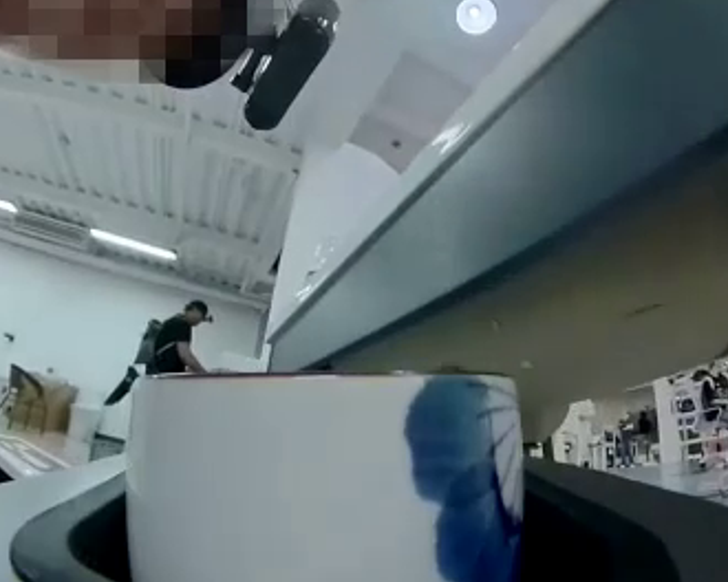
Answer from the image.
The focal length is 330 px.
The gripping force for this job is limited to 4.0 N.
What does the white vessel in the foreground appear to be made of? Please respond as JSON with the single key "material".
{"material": "ceramic"}
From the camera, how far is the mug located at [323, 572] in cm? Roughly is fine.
5 centimeters
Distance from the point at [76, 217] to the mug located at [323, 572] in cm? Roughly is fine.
532 centimeters
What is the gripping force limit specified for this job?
4.0 N
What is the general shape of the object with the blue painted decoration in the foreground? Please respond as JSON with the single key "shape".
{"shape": "cylindrical"}
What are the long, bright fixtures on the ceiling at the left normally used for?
Lighting the room
